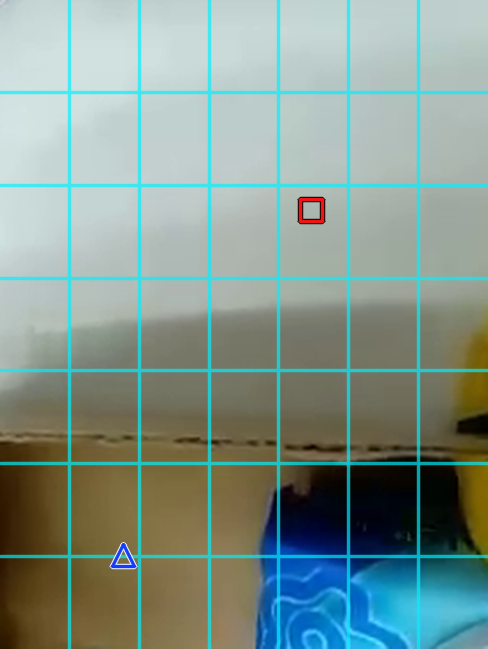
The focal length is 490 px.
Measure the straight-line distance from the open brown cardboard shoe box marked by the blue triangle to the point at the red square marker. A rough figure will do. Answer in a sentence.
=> The vector from the open brown cardboard shoe box marked by the blue triangle to the point at the red square marker has a length of 5 in.
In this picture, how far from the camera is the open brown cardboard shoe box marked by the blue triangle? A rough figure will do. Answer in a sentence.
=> From where the picture was taken, the open brown cardboard shoe box marked by the blue triangle is about 6 in away.
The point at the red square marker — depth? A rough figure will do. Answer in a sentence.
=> The point at the red square marker has a depth from the camera of 6 in.
